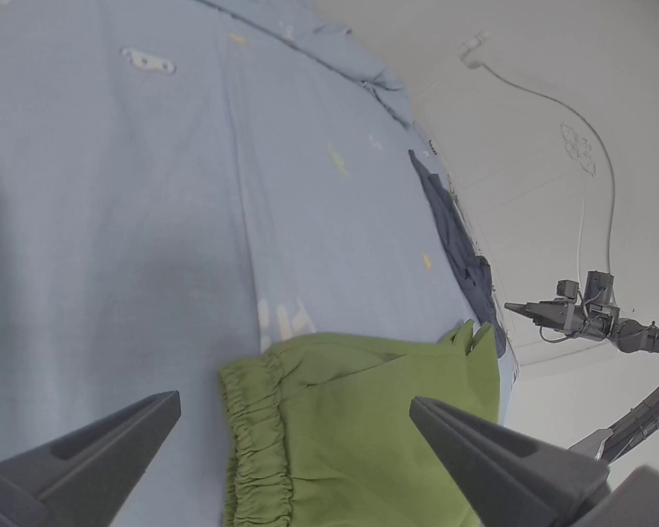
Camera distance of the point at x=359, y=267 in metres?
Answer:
about 0.243 meters
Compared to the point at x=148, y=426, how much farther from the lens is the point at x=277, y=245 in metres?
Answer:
about 0.117 meters
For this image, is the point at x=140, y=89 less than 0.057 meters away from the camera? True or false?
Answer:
false
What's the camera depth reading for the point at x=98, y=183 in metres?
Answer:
about 0.096 meters
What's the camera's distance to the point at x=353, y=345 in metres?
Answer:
about 0.179 meters
